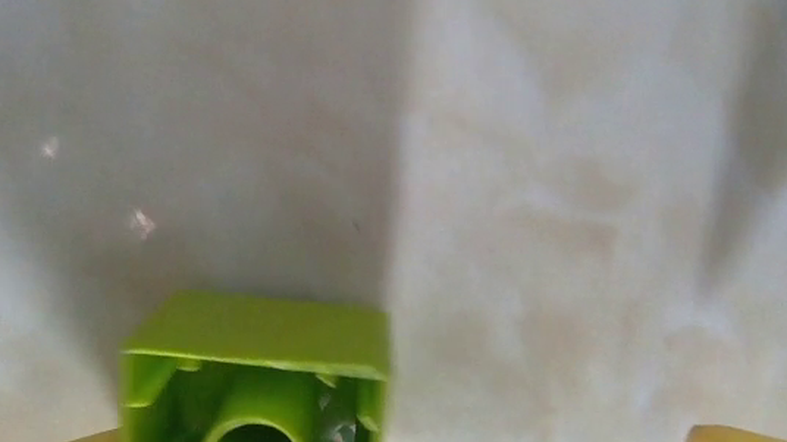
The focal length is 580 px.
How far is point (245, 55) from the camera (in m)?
0.08
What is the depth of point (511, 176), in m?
0.09
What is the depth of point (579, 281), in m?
0.09
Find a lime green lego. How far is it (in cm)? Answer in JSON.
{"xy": [254, 395], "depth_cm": 7.1}
